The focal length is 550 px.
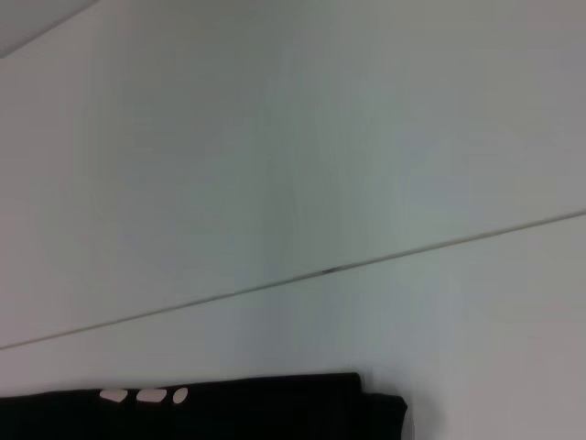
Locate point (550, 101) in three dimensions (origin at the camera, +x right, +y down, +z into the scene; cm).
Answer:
(17.9, -8.6, 39.8)

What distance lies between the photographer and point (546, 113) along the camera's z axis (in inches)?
15.60

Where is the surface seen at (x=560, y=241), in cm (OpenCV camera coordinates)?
(16.3, 1.2, 34.7)

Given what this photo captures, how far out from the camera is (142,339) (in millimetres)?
498

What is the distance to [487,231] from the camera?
376 millimetres

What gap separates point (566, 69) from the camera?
0.405 metres

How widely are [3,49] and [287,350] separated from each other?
0.909 meters

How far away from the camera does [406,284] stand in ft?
1.273

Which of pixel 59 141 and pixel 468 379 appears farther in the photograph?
pixel 59 141

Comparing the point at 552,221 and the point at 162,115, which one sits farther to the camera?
the point at 162,115

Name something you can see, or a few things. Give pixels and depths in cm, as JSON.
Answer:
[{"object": "lettering", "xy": [143, 397], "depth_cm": 46.1}]

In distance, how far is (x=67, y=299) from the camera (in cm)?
58.6

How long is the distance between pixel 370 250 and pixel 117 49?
1.877ft

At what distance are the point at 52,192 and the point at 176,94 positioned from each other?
20.5 cm

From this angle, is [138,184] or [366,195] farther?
[138,184]

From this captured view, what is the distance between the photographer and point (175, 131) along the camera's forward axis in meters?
0.630

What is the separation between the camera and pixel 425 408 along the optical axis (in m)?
0.342

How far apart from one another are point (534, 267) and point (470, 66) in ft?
0.609
